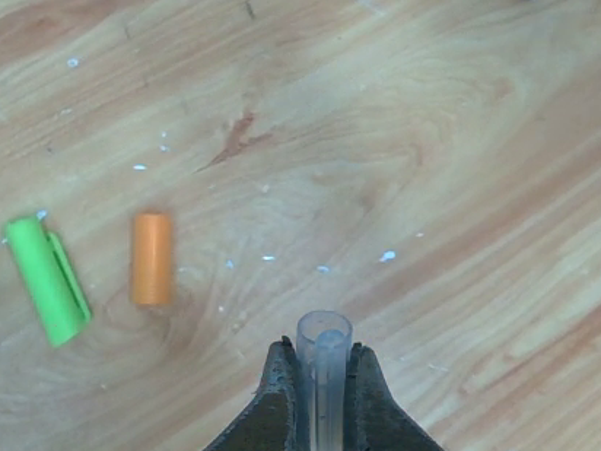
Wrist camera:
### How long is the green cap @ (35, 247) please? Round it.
Somewhere around 4 cm.

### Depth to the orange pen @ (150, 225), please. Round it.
About 21 cm.

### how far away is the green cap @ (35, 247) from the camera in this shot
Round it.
Maybe 20 cm.

